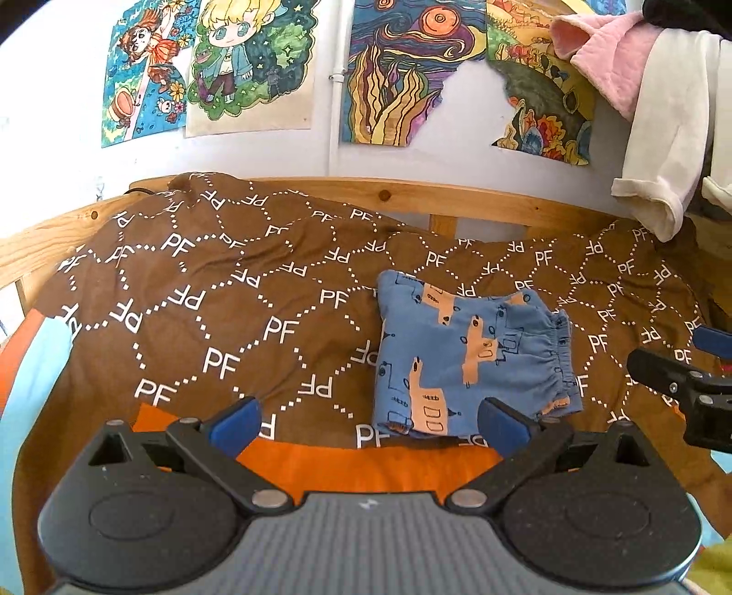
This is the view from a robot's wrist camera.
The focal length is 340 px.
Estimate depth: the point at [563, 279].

48.8 centimeters

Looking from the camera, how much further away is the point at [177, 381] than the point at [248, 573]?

21.4 centimeters

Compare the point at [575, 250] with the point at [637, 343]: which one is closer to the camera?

the point at [637, 343]

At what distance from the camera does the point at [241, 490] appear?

6.1 centimeters

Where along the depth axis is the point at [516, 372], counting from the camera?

30.4 centimeters

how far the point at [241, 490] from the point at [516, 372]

29.7 centimeters

